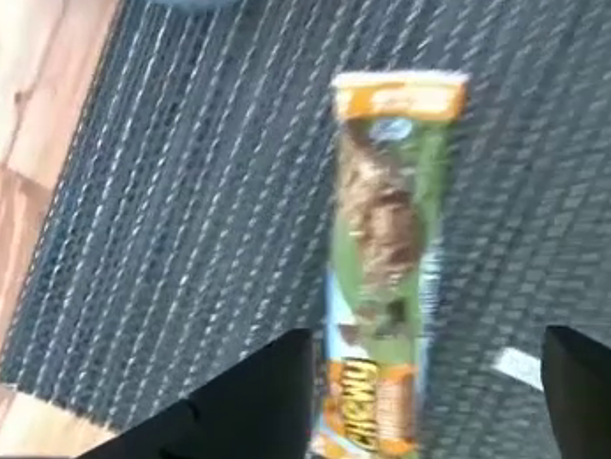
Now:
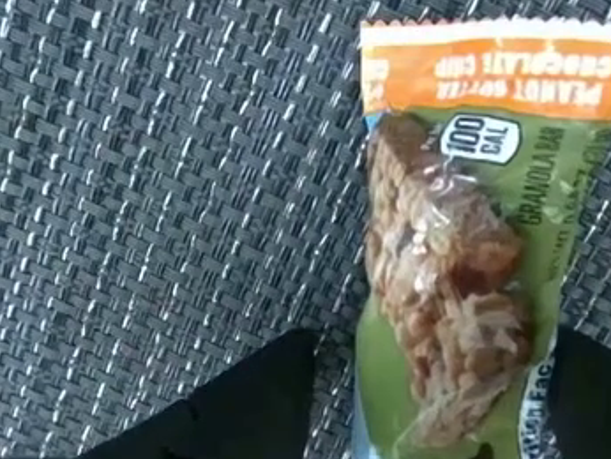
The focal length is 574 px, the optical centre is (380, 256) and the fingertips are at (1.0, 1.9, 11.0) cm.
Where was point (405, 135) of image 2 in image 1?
[356, 128]
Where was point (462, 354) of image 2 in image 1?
[383, 236]
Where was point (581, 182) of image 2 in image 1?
[441, 147]
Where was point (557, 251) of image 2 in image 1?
[433, 186]
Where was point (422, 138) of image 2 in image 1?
[365, 129]
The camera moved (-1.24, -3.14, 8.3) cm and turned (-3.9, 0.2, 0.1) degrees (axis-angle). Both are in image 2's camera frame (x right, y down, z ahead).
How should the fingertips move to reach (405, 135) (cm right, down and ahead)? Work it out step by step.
Same point in image 1: (356, 128)
Lens distortion: small
Corrected for the turn = (356, 128) rotated by (3.9, -0.2, -0.1) degrees = (353, 86)
Disparity in x = 353 − 405 = -52 px
Pixels from centre = 353 − 380 = -27 px
Depth = (focal length × move right − pixels from centre × move ahead) / disparity = (574 × (-1.24) − (-27) × 8.3) / (-52) = (-711.76 − (-224.1)) / (-52) = -487.66 / (-52) = 9.4 cm
Right of the camera = (x − centre x) × depth / focal length = (405 − 380) × 9.4 / 574 = 0.4 cm
Down from the camera = (y − centre y) × depth / focal length = (135 − 256) × 9.4 / 574 = -2.0 cm
From the fingertips = (right, down, depth) − fingertips = (0.4, -2.0, 9.4) − (1.0, 1.9, 11.0) = (-0.6, -3.9, -1.6) cm
Between the fingers? no
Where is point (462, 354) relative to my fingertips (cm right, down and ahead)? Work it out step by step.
Same point in image 1: (383, 236)
Lens distortion: small
Corrected for the turn = (383, 236) rotated by (3.9, -0.2, -0.1) degrees = (381, 197)
Disparity in y = 197 − 354 = -157 px
Pixels from centre = 197 − 256 = -59 px
Depth = (focal length × move down − pixels from centre × move ahead) / disparity = (574 × (-3.14) − (-59) × 8.3) / (-157) = (-1802.36 − (-489.7)) / (-157) = -1312.66 / (-157) = 8.4 cm
Right of the camera = (x − centre x) × depth / focal length = (462 − 380) × 8.4 / 574 = 1.2 cm
Down from the camera = (y − centre y) × depth / focal length = (354 − 256) × 8.4 / 574 = 1.4 cm
From the fingertips = (right, down, depth) − fingertips = (1.2, 1.4, 8.4) − (1.0, 1.9, 11.0) = (0.2, -0.5, -2.6) cm
Between the fingers? maybe
